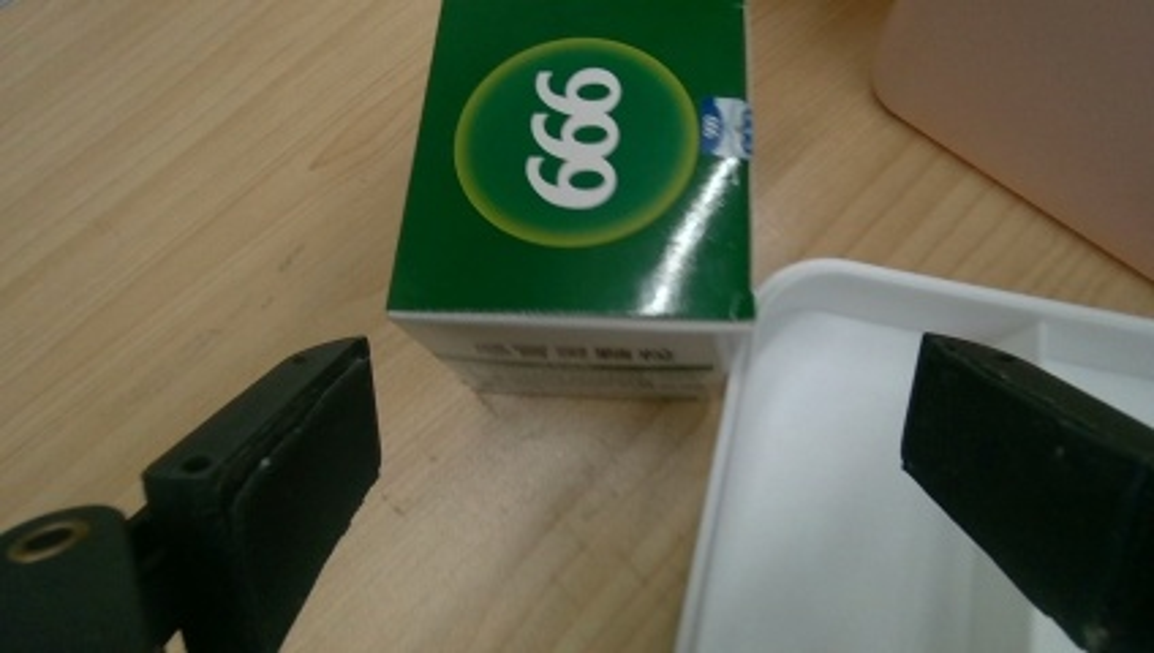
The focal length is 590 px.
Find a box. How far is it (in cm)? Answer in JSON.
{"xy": [570, 287], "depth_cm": 12.1}
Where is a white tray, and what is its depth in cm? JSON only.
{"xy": [839, 567], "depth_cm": 16.9}
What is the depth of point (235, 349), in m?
0.207
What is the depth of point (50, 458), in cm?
20.1
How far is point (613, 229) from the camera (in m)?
0.124
